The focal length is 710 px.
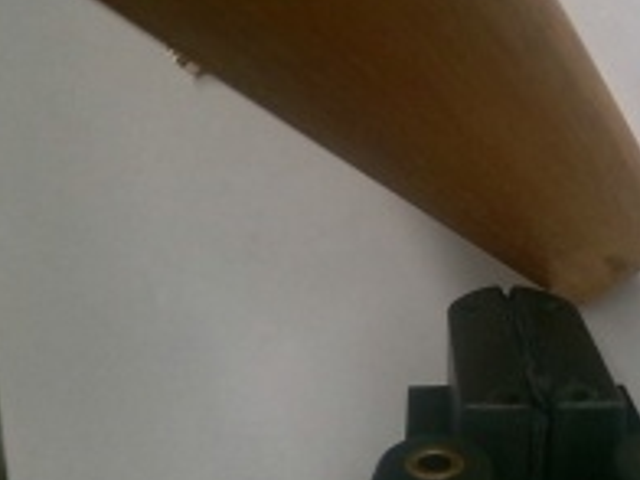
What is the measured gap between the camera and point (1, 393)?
0.132 metres

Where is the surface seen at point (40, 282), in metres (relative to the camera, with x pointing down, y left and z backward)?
(0.008, 0.051, -0.142)

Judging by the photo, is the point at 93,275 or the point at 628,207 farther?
the point at 93,275

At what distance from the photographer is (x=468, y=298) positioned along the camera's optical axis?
0.098 metres

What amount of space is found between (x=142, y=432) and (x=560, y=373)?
0.248 ft

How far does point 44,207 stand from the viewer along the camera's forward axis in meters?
0.150

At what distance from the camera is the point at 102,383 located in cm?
12.9

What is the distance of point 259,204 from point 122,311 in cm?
3.1

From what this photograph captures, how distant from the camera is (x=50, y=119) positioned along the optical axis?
6.32 inches

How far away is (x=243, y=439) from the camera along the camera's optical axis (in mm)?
119

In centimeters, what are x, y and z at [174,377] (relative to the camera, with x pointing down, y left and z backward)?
(2.4, 2.4, -12.7)

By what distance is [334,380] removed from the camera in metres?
0.120

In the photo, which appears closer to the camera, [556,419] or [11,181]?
[556,419]

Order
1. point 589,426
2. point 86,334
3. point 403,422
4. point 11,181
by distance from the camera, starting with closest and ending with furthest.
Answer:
point 589,426, point 403,422, point 86,334, point 11,181

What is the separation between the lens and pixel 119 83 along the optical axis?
16.1 centimetres

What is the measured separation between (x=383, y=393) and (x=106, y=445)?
47mm

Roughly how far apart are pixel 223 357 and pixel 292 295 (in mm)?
16

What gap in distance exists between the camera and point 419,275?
125 millimetres

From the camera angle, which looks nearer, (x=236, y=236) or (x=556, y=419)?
(x=556, y=419)

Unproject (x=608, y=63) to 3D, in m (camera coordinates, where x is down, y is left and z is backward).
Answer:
(-0.036, -0.058, -0.137)

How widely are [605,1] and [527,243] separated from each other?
89 millimetres

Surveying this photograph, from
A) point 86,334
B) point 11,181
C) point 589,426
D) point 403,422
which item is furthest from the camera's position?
point 11,181
